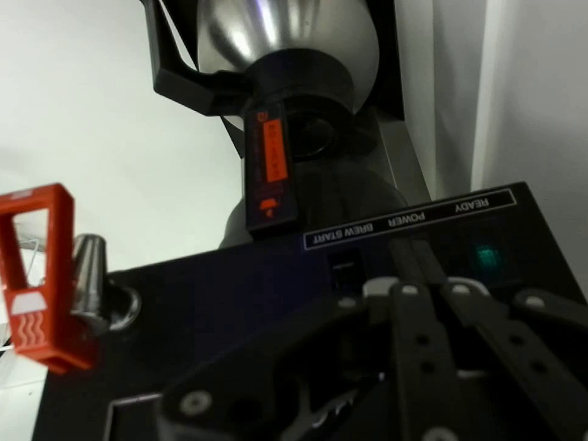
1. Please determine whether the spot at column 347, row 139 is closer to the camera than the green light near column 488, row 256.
No
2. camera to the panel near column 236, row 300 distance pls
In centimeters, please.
19.3 cm
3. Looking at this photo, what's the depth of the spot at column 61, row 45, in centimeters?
49.3 cm
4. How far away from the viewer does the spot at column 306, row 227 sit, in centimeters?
20.6 cm
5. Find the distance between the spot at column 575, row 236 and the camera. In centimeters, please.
31.4 cm
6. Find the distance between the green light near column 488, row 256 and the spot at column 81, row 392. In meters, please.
0.170 m
